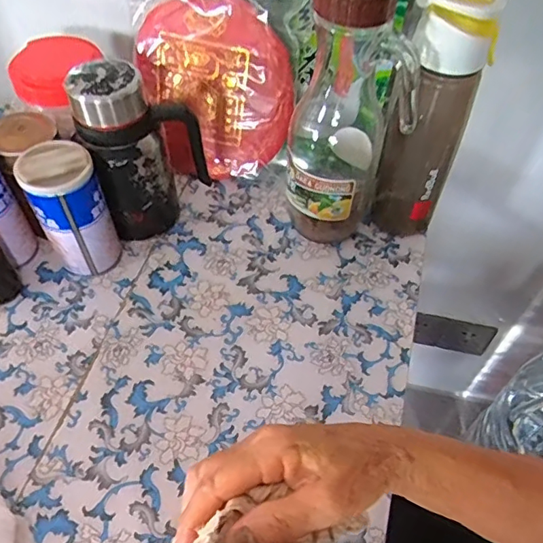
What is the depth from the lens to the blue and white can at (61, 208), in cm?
50.5
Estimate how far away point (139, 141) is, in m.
0.494
